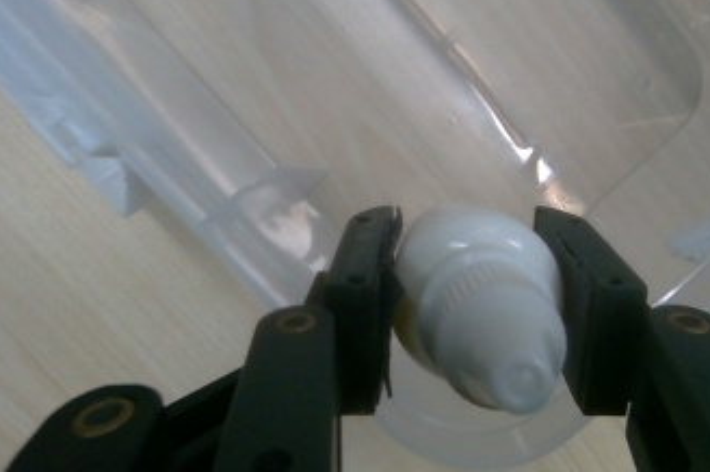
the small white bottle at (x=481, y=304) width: 28 mm
